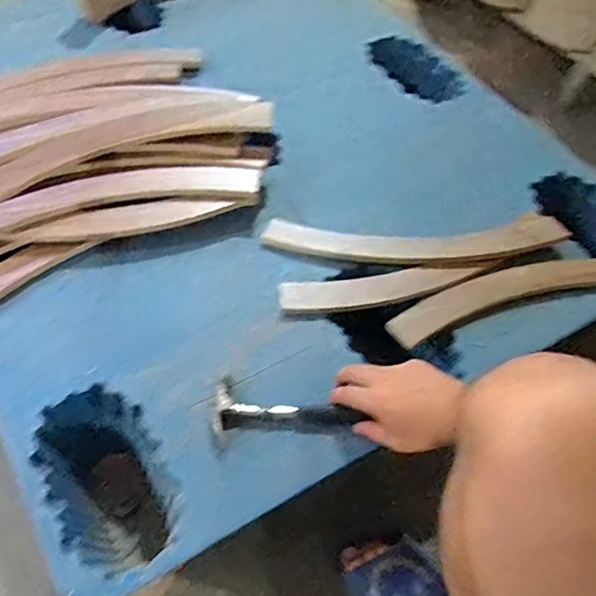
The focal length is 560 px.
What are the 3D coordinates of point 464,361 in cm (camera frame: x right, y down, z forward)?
(22.4, 8.8, 75.7)

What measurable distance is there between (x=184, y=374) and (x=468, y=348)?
38.1 centimetres

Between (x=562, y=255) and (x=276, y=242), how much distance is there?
0.423 m

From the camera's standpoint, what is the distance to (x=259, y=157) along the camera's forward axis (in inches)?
34.22

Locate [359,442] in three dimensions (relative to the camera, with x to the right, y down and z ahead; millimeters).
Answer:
(73, 173, 655)

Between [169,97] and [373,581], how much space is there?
2.625 ft

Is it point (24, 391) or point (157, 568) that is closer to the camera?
point (157, 568)

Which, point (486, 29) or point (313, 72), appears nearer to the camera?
point (313, 72)

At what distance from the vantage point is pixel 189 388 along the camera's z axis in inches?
27.03

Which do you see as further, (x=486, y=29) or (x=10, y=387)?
(x=486, y=29)

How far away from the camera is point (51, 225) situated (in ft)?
2.618

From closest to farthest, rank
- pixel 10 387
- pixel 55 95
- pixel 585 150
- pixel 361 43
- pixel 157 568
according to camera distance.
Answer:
pixel 157 568, pixel 10 387, pixel 55 95, pixel 361 43, pixel 585 150

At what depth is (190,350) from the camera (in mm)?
731

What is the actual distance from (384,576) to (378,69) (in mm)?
911

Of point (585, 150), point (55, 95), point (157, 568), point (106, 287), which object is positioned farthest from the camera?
point (585, 150)

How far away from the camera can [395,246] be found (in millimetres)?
818

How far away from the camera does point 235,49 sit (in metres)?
1.207

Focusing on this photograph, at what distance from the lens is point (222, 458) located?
0.648 m

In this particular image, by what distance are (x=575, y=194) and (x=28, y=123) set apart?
0.899m

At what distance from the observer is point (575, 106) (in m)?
1.312

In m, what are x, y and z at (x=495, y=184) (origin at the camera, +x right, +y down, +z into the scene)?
(0.342, -0.195, 0.998)

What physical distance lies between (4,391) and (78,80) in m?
0.572

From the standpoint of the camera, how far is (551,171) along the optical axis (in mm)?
963
